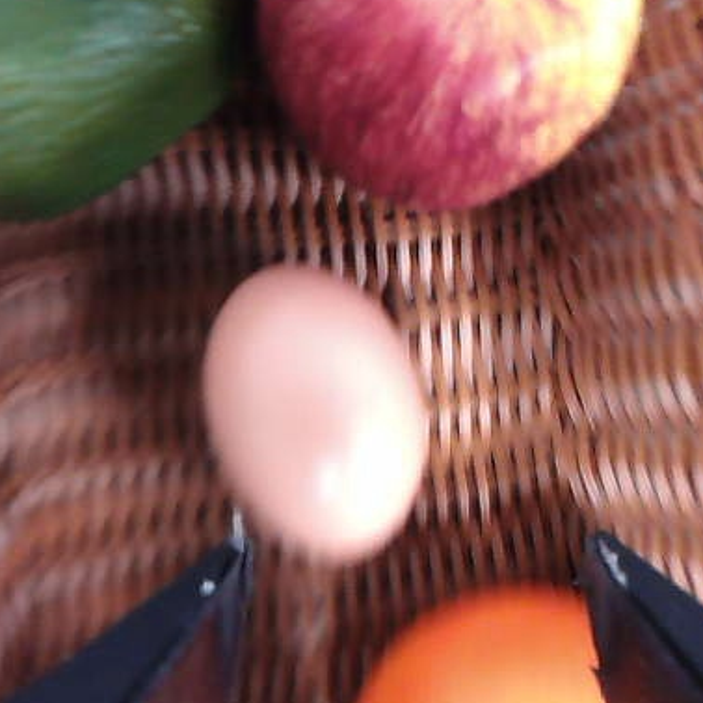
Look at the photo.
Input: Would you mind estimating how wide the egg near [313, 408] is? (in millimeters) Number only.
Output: 45
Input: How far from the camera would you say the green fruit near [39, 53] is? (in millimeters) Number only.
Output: 138
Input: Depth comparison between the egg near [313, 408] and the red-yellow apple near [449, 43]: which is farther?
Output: egg
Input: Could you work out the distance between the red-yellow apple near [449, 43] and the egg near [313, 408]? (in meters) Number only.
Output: 0.069
